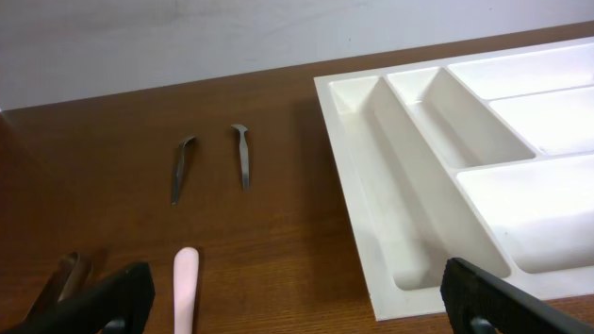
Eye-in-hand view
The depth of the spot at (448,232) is 252 mm.
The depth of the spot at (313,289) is 246 mm.
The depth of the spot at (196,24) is 531 mm.
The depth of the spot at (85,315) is 67 mm.
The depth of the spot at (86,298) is 69 mm.
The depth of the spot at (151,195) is 355 mm.
